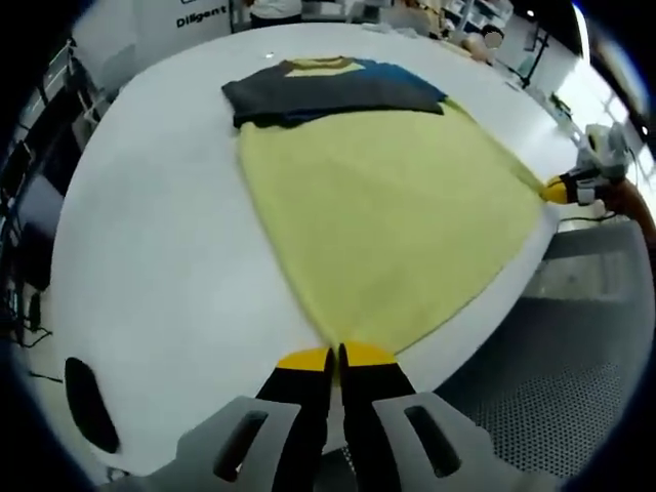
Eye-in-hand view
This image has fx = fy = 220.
Operator: What's the range from the camera to the spot at (402, 204) in cm? Just the number.
Robot: 15.9
Operator: Measured from the camera, is the spot at (196, 232) farther than the spot at (492, 111)? Return a boolean.
Robot: False
Operator: How much distance separates the camera from the spot at (340, 243) in cm? Just the number.
Robot: 14.2
Operator: How much depth separates the spot at (441, 270) from the spot at (505, 148) in cm? Just the number.
Robot: 10.3
